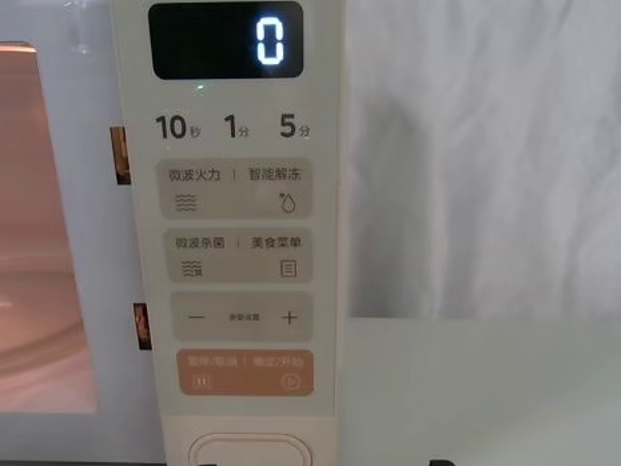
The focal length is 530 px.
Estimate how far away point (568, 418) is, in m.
0.346
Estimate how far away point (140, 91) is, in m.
0.186
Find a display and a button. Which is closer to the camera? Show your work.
Display: pixel (202, 40), depth ≈ 17.9 cm
Button: pixel (247, 457), depth ≈ 24.6 cm
Comparison: 17.9 < 24.6
Closer to the camera: display
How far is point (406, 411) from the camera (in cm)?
35.1
